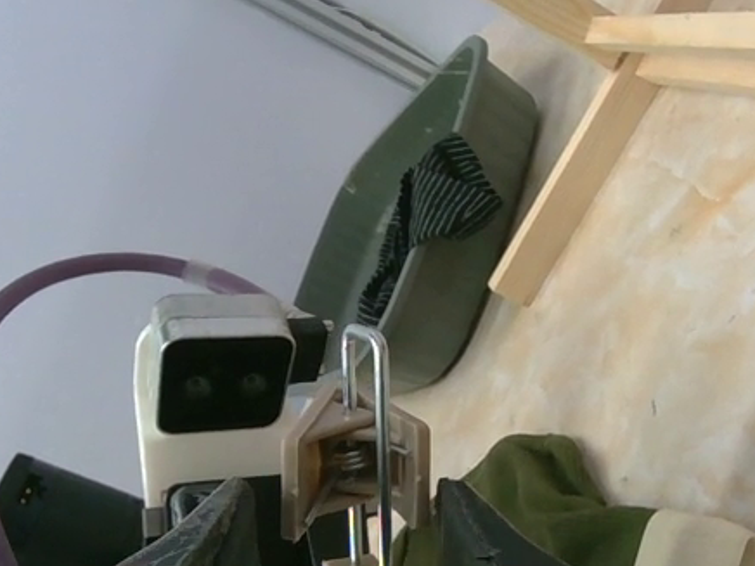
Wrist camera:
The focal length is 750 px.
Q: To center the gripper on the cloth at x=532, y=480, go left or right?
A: right
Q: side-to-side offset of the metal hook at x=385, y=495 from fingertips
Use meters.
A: 0.006 to the right
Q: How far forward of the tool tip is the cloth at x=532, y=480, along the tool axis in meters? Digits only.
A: 0.091
